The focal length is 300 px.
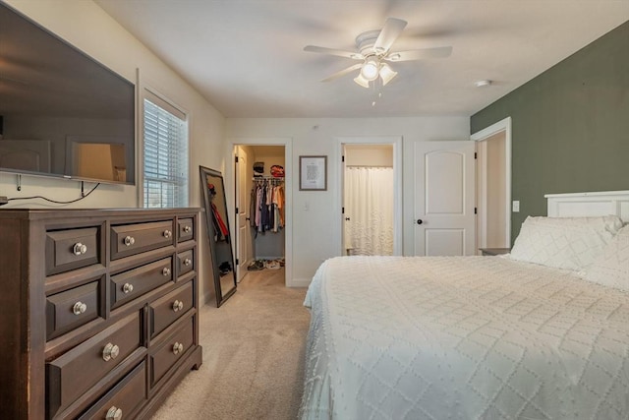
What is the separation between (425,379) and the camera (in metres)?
0.85

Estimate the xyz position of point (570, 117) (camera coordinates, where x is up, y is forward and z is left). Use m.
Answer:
(0.74, 2.36, -2.04)

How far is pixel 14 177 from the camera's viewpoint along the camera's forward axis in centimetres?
122

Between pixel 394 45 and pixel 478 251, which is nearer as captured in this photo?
pixel 394 45

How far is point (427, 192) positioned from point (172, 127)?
3088 mm

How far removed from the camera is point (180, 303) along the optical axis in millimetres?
1764

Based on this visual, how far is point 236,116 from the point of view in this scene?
13.2 ft

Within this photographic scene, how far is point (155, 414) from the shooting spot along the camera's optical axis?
157cm

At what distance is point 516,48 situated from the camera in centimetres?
224

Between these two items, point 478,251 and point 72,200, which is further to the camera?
point 478,251

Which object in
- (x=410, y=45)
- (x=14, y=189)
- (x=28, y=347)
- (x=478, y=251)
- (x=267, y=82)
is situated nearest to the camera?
(x=28, y=347)

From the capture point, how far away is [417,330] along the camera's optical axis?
0.96 m

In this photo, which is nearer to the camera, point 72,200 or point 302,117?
point 72,200

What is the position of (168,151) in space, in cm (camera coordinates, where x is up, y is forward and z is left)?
(52, 263, 130)

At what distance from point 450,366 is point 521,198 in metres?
2.78

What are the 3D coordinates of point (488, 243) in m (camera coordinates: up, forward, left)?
(-0.45, 4.02, -2.37)

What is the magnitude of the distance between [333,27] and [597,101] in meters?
1.96

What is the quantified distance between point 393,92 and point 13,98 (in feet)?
9.69

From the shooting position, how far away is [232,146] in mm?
4102

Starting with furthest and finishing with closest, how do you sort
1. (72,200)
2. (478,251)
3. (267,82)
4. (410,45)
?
(478,251) > (267,82) > (410,45) > (72,200)

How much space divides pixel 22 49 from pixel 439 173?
3.92m

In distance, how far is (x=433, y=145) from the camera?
390cm

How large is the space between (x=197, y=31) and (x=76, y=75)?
85 cm
